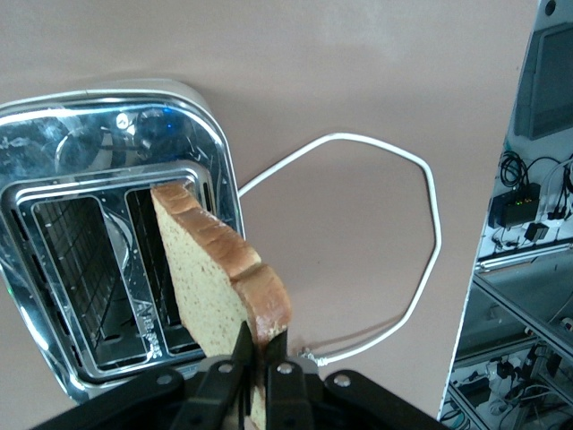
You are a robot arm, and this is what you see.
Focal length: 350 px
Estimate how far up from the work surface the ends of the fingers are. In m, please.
0.28 m
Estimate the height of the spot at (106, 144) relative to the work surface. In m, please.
0.18 m
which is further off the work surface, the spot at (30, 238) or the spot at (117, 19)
the spot at (30, 238)
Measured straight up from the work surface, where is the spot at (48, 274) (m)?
0.18 m
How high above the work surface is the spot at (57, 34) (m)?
0.00 m
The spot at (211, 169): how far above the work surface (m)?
0.18 m
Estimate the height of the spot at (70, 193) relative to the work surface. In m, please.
0.18 m
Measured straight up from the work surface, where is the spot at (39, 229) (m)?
0.18 m
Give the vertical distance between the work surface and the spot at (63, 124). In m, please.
0.18 m
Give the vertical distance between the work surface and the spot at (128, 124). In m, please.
0.18 m
